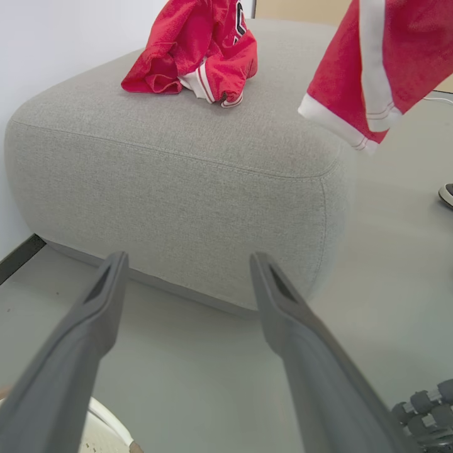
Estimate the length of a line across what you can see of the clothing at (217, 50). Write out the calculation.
True span ~ 14.9 cm
Edges: (148, 40), (256, 57)
Span in the image = sqrt((256 - 148)**2 + (57 - 40)**2) = 109 px
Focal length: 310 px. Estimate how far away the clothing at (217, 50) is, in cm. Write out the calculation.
Distance = focal length * true span / span in the image = 310 * 14.9 / 109 = 42.4 cm
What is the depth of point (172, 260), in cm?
46.1
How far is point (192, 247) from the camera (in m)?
0.425
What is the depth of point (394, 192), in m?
0.884
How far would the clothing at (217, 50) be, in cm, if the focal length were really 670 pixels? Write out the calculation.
Distance = focal length * true span / span in the image = 670 * 14.9 / 109 = 91.6 cm
